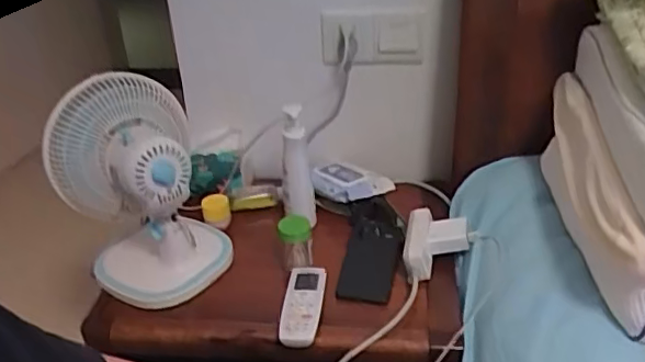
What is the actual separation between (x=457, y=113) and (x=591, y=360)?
0.593 m

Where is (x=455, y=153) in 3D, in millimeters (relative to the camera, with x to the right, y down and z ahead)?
(256, -54, 1205)

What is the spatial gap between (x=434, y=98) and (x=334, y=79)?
0.598ft

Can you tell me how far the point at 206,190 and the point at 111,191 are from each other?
0.793ft

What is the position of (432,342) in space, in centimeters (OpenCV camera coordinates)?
(14.3, 21.0, 81.4)

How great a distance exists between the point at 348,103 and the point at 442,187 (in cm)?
23.1

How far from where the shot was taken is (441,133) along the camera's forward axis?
3.838ft

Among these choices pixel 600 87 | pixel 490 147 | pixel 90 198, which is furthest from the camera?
pixel 490 147

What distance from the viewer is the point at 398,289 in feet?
2.910

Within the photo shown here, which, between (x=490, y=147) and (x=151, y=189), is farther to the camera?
(x=490, y=147)

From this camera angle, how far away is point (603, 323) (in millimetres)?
736

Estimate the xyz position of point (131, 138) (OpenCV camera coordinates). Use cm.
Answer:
(-25.5, -5.6, 83.6)

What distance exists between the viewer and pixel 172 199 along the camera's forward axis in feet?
2.768

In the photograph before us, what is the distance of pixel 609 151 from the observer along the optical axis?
0.763m

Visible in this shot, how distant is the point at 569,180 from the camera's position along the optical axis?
839 mm

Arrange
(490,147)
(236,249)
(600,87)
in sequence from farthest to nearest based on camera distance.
(490,147)
(236,249)
(600,87)

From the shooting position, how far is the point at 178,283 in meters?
0.947

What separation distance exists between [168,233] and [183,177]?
0.109 meters

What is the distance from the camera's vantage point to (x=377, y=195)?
1.021 m

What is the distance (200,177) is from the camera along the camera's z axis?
1102 mm

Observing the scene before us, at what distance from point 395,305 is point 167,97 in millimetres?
444

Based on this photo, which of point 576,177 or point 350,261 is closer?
point 576,177

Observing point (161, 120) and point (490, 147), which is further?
point (490, 147)
